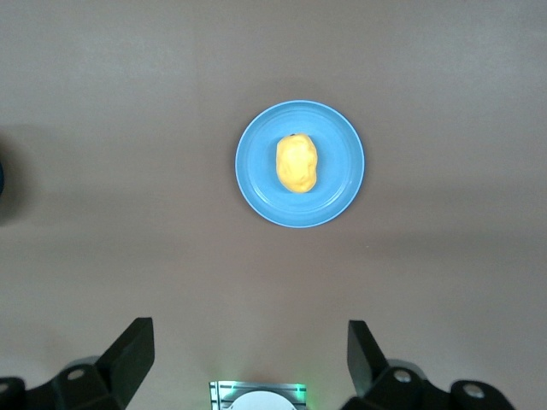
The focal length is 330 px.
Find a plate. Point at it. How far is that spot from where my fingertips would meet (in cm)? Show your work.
Where the fingertips would meet: at (253, 326), depth: about 16.4 cm
Plate: at (340, 155), depth: about 52.3 cm
Ahead = object depth - fingertip depth = 52.3 - 16.4 = 35.9 cm
Right of the fingertips: about 11.3 cm
Down from the fingertips: about -14.0 cm
Total distance = sqrt(ahead^2 + right^2 + down^2) = sqrt(35.9^2 + 11.3^2 + (-14.0)^2) = 40.2 cm
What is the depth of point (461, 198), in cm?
53.5
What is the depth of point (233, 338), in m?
0.63
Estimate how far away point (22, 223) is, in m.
0.59
